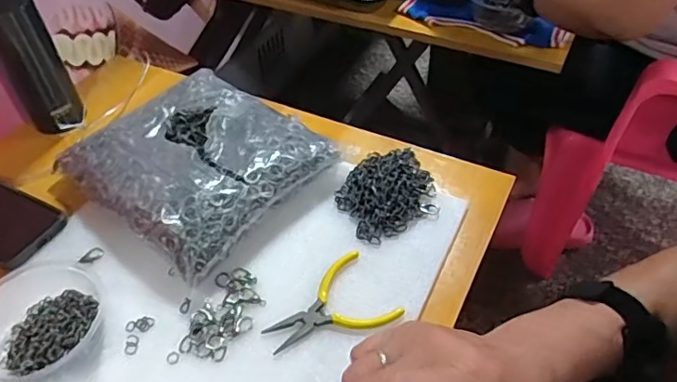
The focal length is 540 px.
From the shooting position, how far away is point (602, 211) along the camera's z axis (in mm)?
1176

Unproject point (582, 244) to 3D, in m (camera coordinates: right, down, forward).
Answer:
(0.505, 0.111, 1.110)

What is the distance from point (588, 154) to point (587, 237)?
0.276 meters

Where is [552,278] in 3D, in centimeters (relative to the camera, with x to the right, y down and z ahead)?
(43.1, 17.6, 108.5)

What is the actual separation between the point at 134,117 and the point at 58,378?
31.1cm

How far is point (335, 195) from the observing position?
1.942 ft

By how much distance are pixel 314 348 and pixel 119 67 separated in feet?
1.867

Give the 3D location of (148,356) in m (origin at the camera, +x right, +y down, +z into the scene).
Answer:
(-0.168, 0.146, 0.478)

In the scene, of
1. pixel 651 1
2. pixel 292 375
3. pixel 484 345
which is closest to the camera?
pixel 484 345

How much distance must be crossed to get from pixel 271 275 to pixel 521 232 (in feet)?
2.346

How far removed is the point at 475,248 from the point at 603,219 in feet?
2.443

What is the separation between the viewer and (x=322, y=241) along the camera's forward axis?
55.9 cm

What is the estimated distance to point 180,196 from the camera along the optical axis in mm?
537

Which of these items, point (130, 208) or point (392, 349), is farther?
point (130, 208)

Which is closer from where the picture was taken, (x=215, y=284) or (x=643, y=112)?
(x=215, y=284)

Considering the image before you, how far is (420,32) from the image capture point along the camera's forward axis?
2.687 feet

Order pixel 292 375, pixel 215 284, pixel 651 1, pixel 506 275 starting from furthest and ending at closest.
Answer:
pixel 506 275 → pixel 651 1 → pixel 215 284 → pixel 292 375

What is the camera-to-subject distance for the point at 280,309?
503 mm

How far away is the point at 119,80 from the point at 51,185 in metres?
0.236

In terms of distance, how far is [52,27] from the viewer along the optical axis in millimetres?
719

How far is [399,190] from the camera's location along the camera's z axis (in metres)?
0.579

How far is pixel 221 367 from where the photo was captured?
469 millimetres

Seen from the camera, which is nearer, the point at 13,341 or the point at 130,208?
the point at 13,341
